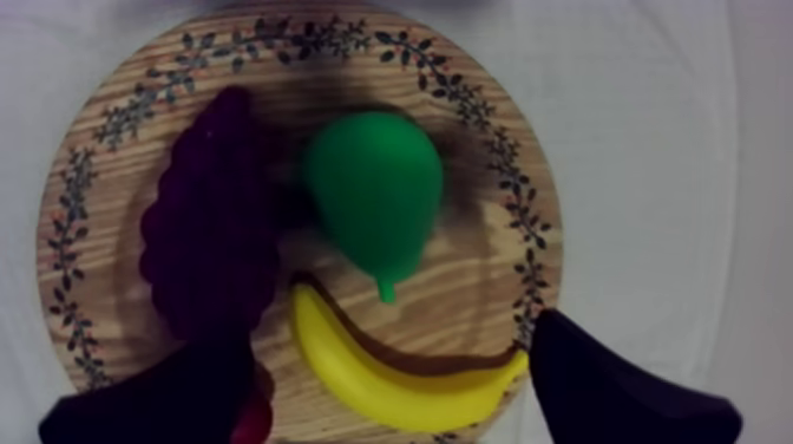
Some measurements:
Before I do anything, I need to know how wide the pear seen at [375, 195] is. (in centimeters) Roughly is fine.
I'd put it at 6 centimeters.
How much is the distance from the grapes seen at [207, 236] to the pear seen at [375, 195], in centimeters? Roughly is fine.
~7 centimeters
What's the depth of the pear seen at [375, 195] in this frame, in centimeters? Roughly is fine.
Approximately 19 centimeters.
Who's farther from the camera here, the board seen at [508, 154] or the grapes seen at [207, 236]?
The board, I'd say.
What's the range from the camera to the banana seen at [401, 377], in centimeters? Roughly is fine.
I'd say 24 centimeters.
